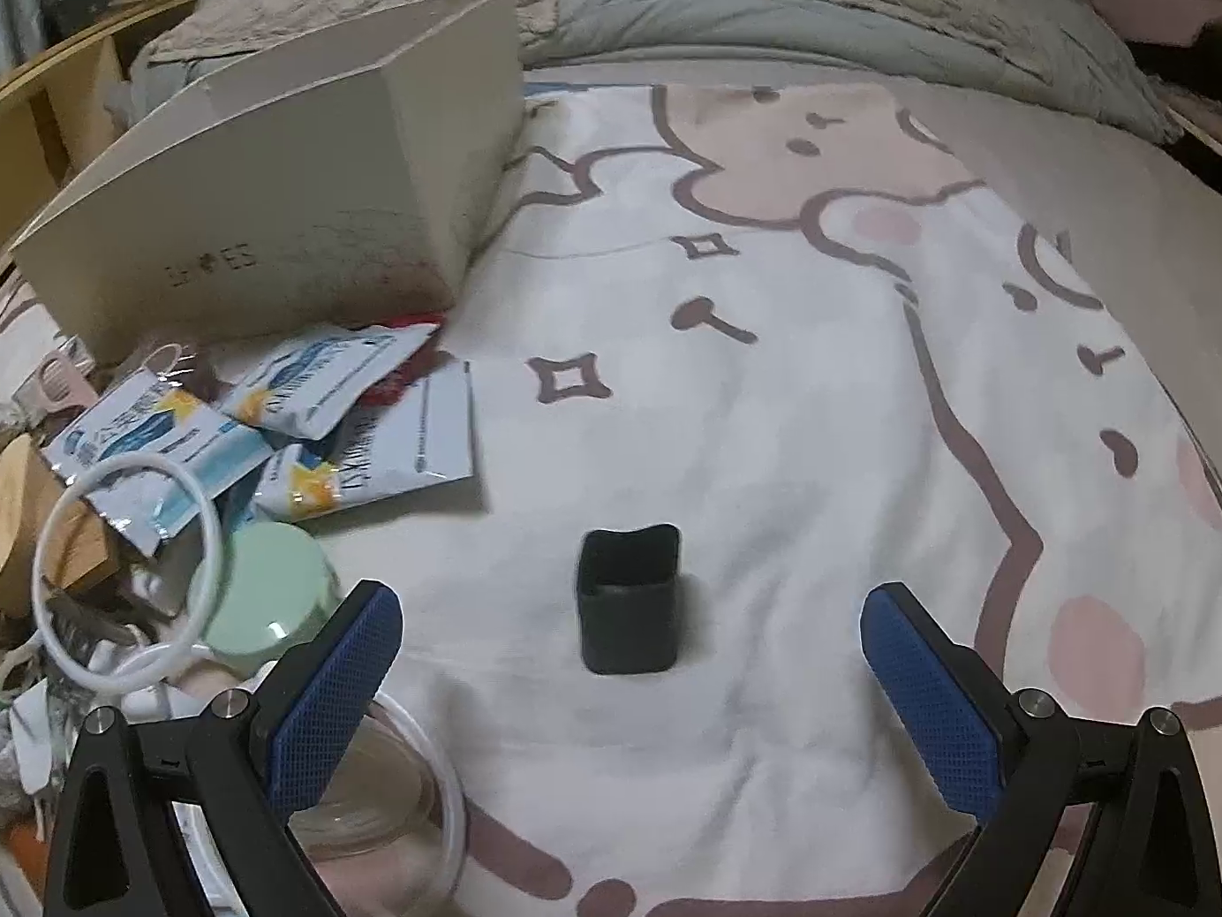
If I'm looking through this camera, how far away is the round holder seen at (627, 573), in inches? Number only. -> 4.7
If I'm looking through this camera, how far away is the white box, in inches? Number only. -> 6.7
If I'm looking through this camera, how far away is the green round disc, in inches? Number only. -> 5.0
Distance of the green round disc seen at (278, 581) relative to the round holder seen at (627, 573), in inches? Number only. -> 4.0
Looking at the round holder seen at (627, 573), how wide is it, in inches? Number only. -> 0.9
